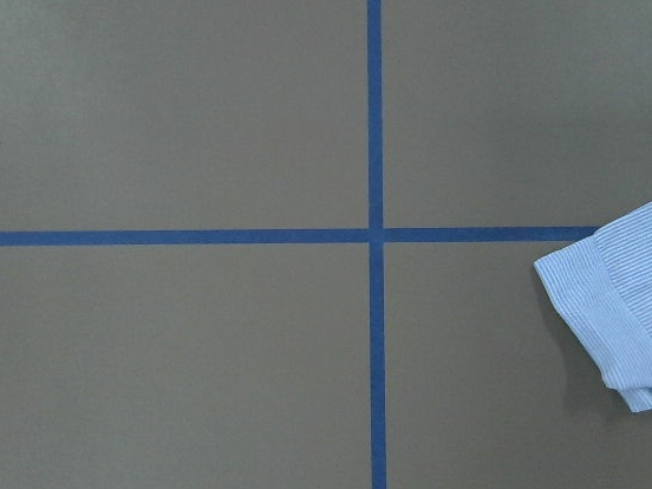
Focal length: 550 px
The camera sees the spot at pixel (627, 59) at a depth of 0.39 m.
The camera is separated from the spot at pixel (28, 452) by 0.36 m.
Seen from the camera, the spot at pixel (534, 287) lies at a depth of 0.38 m.
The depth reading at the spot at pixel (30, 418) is 0.36 m.
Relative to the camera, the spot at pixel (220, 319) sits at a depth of 0.37 m.
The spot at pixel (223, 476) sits 0.36 m from the camera.
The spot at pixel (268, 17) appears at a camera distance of 0.39 m.
